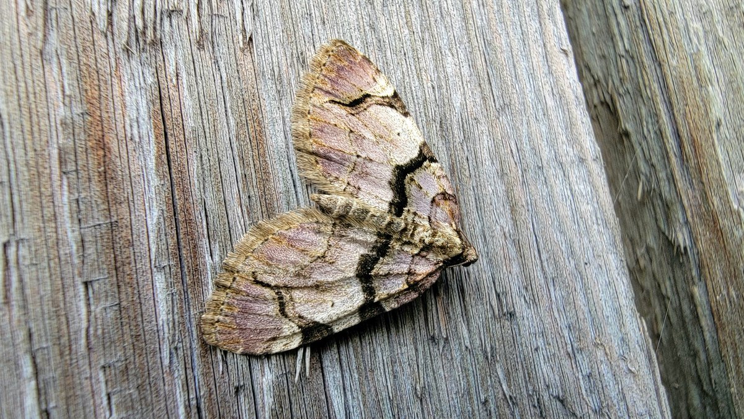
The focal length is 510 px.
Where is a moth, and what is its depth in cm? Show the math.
Location: (348, 223)
Endpoints: (270, 352), (399, 98)
Size in pixels = √((399 − 270)² + (352 − 98)²) = 285 px
True size ≈ 1.8 cm
Depth = focal length × true size / size in pixels = 510 × 1.8 / 285 = 3.2 cm
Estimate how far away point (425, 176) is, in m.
0.033
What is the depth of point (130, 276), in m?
0.029
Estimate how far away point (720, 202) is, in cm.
3.4
